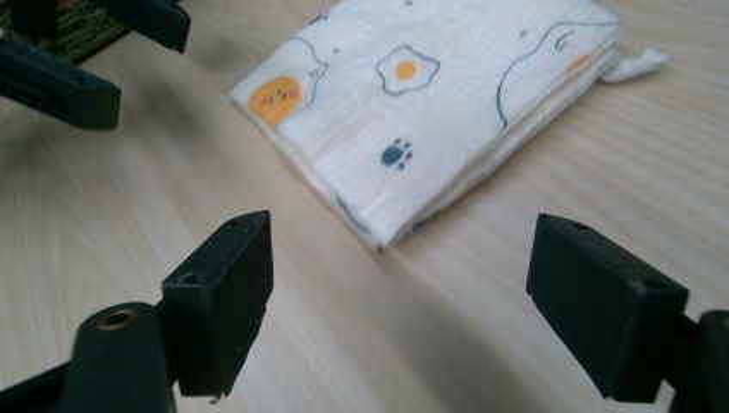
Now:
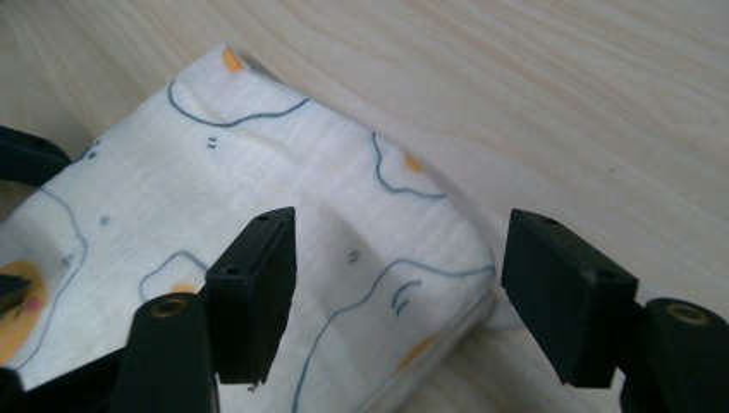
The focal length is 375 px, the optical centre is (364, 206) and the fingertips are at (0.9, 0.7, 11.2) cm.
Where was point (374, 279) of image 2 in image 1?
[541, 38]
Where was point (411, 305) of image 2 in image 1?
[569, 43]
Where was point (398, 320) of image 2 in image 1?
[561, 53]
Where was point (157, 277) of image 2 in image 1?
[388, 60]
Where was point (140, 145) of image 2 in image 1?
[358, 9]
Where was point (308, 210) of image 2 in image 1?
[486, 20]
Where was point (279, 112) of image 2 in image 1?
out of view
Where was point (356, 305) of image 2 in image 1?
[530, 54]
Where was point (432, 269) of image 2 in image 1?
[581, 23]
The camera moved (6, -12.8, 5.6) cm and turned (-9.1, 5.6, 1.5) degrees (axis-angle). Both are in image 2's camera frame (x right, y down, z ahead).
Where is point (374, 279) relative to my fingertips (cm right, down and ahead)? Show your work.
Match in image 1: (541, 38)
Lens distortion: small
With the camera's turn undone = (541, 38) rotated by (9.1, -5.6, -1.5) degrees = (506, -35)
Parallax in y = -35 − 279 = -314 px
Pixels from centre = -35 − 206 = -241 px
Depth = (focal length × move down − pixels from centre × move ahead) ÷ parallax = (375 × (-12.8) − (-241) × 5.6) ÷ (-314) = (-4800 − (-1349.6)) ÷ (-314) = -3450.4 ÷ (-314) = 11.0 cm
Right of the camera = (x − centre x) × depth ÷ focal length = (374 − 364) × 11.0 ÷ 375 = 0.3 cm
Down from the camera = (y − centre y) × depth ÷ focal length = (279 − 206) × 11.0 ÷ 375 = 2.1 cm
From the fingertips = (right, down, depth) − fingertips = (0.3, 2.1, 11.0) − (0.9, 0.7, 11.2) = (-0.6, 1.4, -0.2) cm
If I closed now, would that point be between the fingertips? maybe
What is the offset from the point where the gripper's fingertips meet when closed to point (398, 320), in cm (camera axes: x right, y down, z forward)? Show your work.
Match in image 1: (561, 53)
Lens distortion: small
With the camera's turn undone = (561, 53) rotated by (9.1, -5.6, -1.5) degrees = (525, -18)
Parallax in y = -18 − 320 = -338 px
Pixels from centre = -18 − 206 = -224 px
Depth = (focal length × move down − pixels from centre × move ahead) ÷ parallax = (375 × (-12.8) − (-224) × 5.6) ÷ (-338) = (-4800 − (-1254.4)) ÷ (-338) = -3545.6 ÷ (-338) = 10.5 cm
Right of the camera = (x − centre x) × depth ÷ focal length = (398 − 364) × 10.5 ÷ 375 = 1.0 cm
Down from the camera = (y − centre y) × depth ÷ focal length = (320 − 206) × 10.5 ÷ 375 = 3.2 cm
From the fingertips = (right, down, depth) − fingertips = (1.0, 3.2, 10.5) − (0.9, 0.7, 11.2) = (0.1, 2.5, -0.7) cm
If I closed now, would that point be between the fingertips? no
